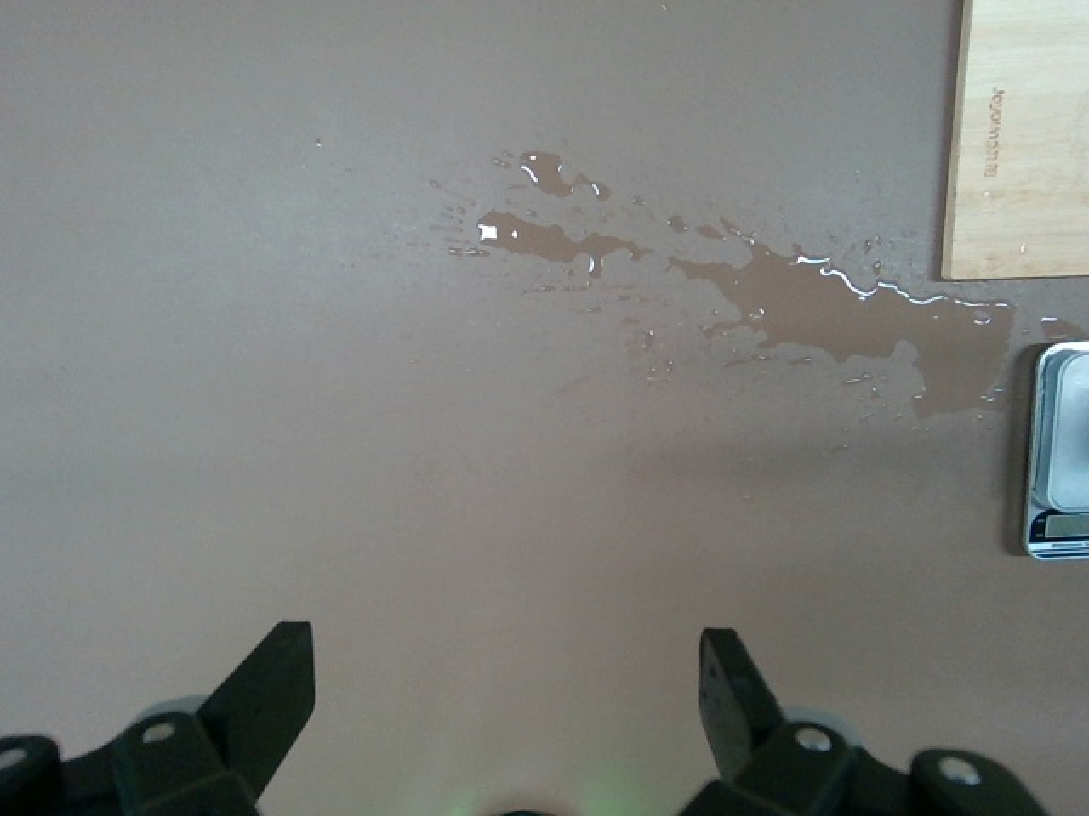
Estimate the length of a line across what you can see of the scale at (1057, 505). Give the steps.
Physical span ~ 20.1 cm
Edges: (1056, 345), (1056, 558)
Span in the image = 558 - 345 = 213 px
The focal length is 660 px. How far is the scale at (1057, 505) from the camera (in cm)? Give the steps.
Distance from the camera = focal length * physical span / span in the image = 660 * 20.1 / 213 = 62.3 cm
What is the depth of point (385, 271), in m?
0.593
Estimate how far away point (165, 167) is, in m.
0.579
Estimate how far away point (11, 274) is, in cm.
60.1
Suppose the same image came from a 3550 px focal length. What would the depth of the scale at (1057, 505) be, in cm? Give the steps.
Distance from the camera = focal length * physical span / span in the image = 3550 * 20.1 / 213 = 335.0 cm
